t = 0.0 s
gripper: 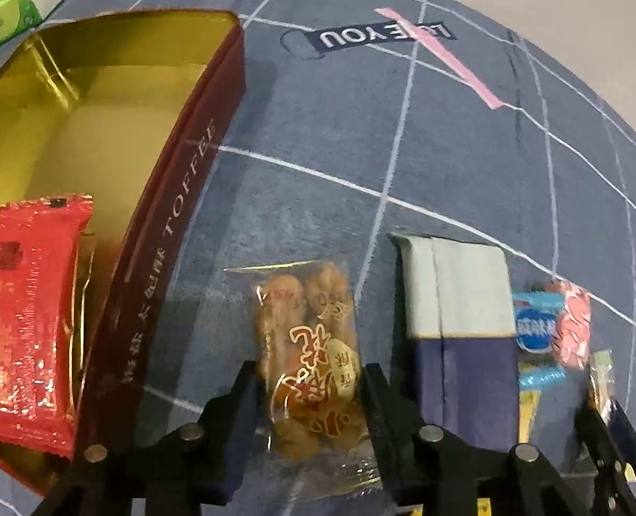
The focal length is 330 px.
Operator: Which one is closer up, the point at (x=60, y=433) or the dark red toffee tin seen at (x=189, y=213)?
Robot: the point at (x=60, y=433)
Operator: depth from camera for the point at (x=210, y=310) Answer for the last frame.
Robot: 5.5in
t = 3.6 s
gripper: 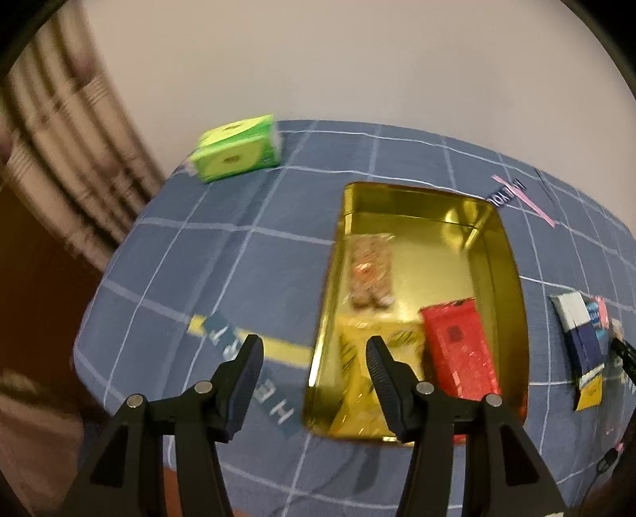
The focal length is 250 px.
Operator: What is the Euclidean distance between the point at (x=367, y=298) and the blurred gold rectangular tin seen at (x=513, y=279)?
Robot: 5.8in
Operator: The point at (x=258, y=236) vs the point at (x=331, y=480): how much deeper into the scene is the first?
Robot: 5.2in
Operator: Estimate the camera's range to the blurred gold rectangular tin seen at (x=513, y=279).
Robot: 6.8in
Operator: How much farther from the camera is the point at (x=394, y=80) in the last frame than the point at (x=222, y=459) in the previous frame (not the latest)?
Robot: 9.9in
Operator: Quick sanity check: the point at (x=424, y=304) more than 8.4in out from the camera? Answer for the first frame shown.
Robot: nope
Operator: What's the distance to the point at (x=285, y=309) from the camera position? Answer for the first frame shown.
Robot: 4.5in
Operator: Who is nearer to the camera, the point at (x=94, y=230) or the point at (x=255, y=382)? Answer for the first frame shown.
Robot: the point at (x=255, y=382)
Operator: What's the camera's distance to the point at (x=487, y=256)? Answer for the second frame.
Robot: 9.1in
